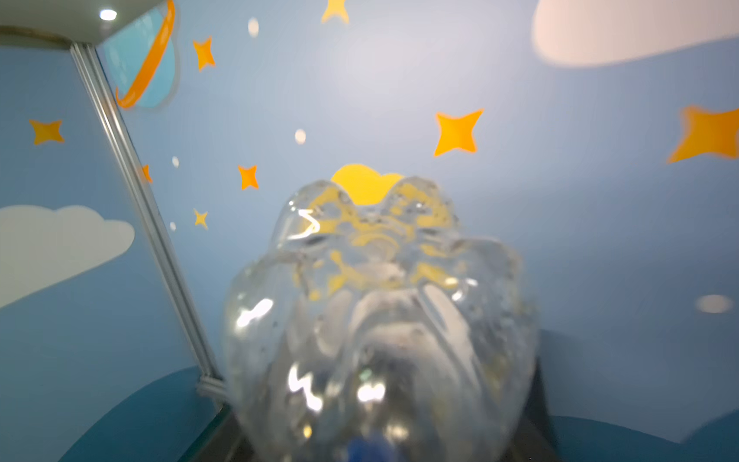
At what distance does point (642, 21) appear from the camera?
0.282m

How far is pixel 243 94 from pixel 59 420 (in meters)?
0.721

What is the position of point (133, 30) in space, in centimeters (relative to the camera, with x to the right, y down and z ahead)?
(-47.1, -37.3, 54.2)

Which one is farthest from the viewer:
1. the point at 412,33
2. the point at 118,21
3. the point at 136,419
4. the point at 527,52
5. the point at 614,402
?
the point at 136,419

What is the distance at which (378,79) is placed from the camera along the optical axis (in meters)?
0.398

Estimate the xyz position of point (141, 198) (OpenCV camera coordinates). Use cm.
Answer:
(-57.0, -7.7, 71.2)

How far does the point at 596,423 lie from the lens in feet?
1.584

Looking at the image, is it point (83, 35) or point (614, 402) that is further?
point (83, 35)

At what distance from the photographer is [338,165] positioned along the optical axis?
1.562 feet

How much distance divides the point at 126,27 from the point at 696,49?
87.9cm

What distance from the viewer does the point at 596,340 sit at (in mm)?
427

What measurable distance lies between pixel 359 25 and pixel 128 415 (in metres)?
0.943

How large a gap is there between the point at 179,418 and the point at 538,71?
42.31 inches

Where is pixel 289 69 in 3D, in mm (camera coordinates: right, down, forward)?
(-127, -241, 443)

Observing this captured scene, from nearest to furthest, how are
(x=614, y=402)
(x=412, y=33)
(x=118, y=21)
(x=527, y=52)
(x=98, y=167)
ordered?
(x=527, y=52), (x=412, y=33), (x=614, y=402), (x=118, y=21), (x=98, y=167)

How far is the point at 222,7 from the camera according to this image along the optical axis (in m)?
0.446

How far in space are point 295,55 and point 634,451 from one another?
76.2 centimetres

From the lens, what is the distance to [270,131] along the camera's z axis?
1.649 ft

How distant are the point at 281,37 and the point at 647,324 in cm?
63.2

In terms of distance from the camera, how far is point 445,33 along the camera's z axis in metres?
0.347

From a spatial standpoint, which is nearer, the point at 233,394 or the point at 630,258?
the point at 233,394

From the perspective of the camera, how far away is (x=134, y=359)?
0.723m

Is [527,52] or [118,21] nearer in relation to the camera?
[527,52]
